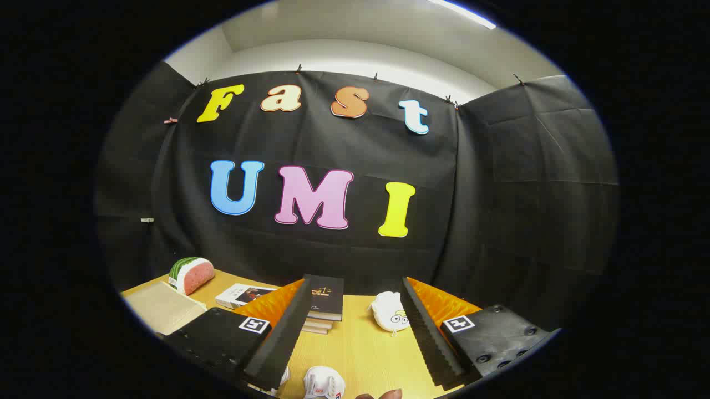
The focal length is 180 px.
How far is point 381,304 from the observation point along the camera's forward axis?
19.50 inches

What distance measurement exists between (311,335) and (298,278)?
44.0 centimetres

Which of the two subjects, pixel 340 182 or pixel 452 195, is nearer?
pixel 340 182

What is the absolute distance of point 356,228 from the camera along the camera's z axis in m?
0.85

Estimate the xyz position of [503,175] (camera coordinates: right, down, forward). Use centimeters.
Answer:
(69.8, -17.3, 67.4)

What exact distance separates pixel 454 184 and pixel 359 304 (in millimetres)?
873

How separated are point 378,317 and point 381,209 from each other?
0.56m

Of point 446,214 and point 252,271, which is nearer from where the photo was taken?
point 252,271

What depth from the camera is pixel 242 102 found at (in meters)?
0.69

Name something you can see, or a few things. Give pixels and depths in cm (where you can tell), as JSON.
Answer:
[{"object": "white plush", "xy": [390, 312], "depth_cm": 46.1}, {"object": "shoe", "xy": [323, 383]}, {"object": "magazine", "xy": [244, 294], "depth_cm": 48.0}, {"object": "watermelon toy", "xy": [191, 275]}]

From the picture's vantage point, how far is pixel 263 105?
722 mm

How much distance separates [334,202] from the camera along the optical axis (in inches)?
32.67

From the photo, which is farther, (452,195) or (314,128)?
(452,195)

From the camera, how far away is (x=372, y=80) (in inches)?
31.35

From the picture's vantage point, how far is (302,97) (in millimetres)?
752

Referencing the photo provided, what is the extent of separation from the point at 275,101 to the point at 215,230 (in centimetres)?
84.6

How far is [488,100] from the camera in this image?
2.229ft

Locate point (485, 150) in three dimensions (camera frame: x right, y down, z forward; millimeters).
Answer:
(678, -353, 779)
